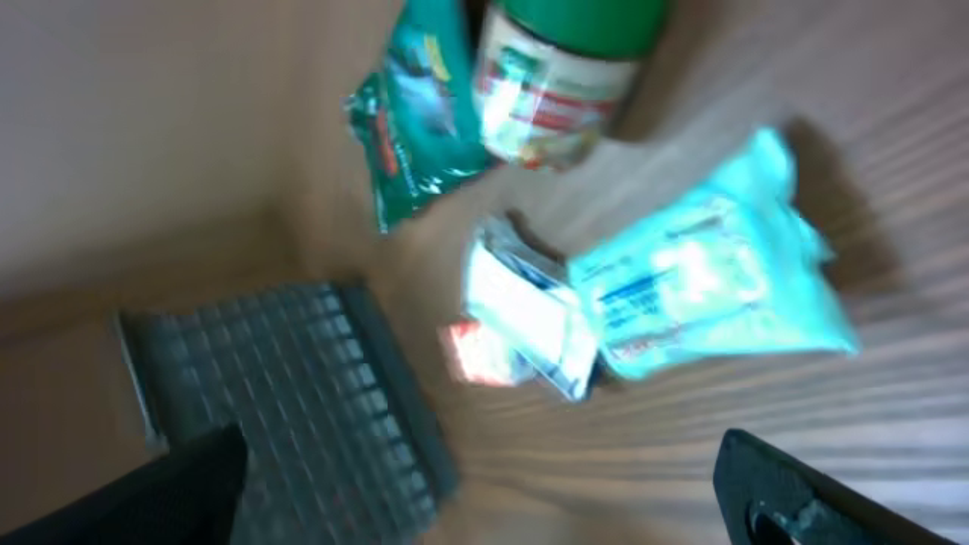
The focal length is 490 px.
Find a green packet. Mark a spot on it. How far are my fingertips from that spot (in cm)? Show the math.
Where the fingertips would meet: pixel (479, 451), depth ≈ 9.5 cm
Green packet: pixel (704, 286), depth ≈ 20.1 cm
Ahead = object depth − fingertip depth = 20.1 − 9.5 = 10.6 cm
Right of the fingertips ≈ 9.3 cm
Down from the fingertips ≈ -2.8 cm
Distance = √(ahead² + right² + down²) = √(10.6² + 9.3² + (-2.8)²) = 14.4 cm
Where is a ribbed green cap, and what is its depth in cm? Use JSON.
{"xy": [607, 29], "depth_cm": 19.8}
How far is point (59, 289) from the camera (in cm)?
86.4
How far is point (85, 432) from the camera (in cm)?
81.4
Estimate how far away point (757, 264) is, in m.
0.182
